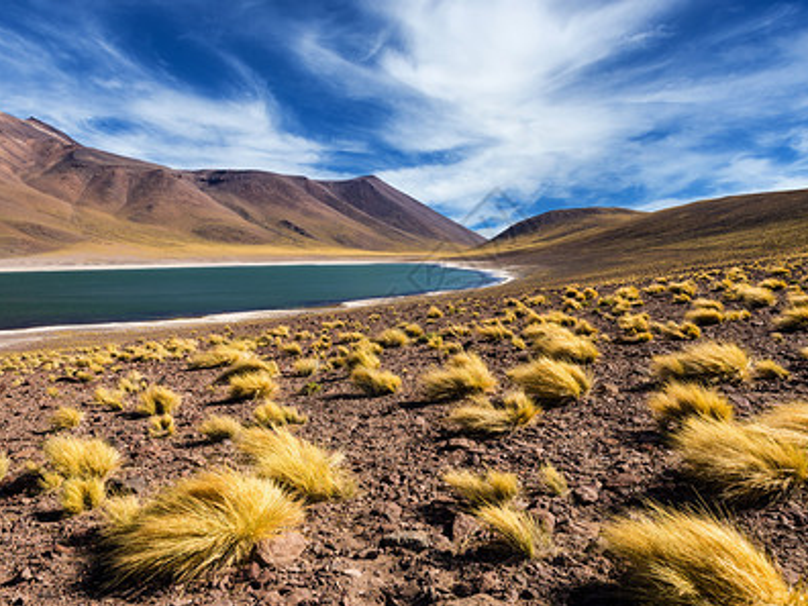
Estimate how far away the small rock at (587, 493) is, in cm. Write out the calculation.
Edge pixels: (572, 493), (599, 493)
Real span ≈ 20.2 cm
Span in the image = 599 − 572 = 27 px
Focal length ≈ 400 px
Distance = focal length × real span / span in the image = 400 × 20.2 / 27 = 299.3 cm
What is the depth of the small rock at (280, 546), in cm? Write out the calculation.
Edge pixels: (256, 558), (306, 538)
Real span ≈ 35.7 cm
Span in the image = √((306 − 256)² + (558 − 538)²) = 54 px
Distance = focal length × real span / span in the image = 400 × 35.7 / 54 = 264.4 cm
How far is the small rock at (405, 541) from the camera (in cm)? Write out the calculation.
Edge pixels: (381, 537), (432, 544)
Real span ≈ 34.7 cm
Span in the image = √((432 − 381)² + (544 − 537)²) = 51 px
Distance = focal length × real span / span in the image = 400 × 34.7 / 51 = 272.2 cm
